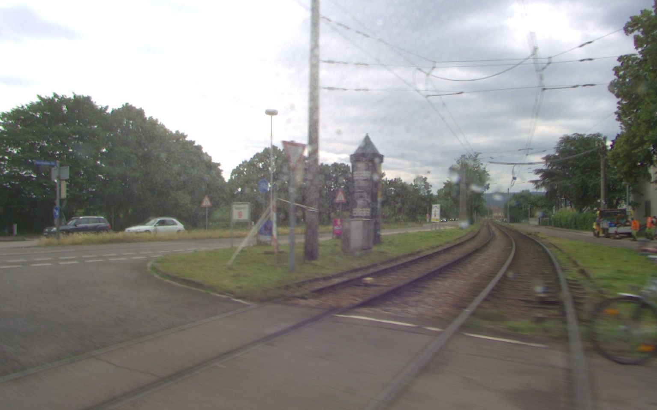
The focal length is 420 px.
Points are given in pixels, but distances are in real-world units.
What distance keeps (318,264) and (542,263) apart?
8.99 m

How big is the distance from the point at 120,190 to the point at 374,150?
33708mm

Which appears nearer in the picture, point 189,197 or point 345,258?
point 345,258

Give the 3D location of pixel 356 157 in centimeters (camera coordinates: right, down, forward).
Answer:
(138, -224, 2068)

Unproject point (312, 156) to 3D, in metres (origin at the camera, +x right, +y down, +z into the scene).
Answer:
(-0.48, -1.51, 13.53)

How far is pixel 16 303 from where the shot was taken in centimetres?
706

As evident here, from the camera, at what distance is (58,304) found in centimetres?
702

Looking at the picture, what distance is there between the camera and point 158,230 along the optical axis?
26500 mm

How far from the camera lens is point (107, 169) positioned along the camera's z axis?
43.1 meters

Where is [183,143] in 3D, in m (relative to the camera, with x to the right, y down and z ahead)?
(-18.29, -7.48, 54.13)

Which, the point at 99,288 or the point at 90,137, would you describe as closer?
the point at 99,288

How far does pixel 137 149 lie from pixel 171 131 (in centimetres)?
841

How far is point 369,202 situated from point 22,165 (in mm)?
35227

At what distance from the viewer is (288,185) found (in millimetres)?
68731

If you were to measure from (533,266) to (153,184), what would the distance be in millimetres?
43341

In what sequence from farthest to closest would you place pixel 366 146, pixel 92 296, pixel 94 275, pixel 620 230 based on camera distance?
pixel 620 230, pixel 366 146, pixel 94 275, pixel 92 296

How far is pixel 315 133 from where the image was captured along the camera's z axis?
1359 cm

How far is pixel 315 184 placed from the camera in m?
13.6

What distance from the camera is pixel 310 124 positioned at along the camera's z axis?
13.6 meters

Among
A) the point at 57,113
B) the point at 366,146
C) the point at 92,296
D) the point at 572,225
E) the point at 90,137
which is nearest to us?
the point at 92,296

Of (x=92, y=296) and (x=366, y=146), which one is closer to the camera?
(x=92, y=296)

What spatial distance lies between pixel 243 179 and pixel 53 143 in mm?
30089

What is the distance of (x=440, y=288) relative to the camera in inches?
392
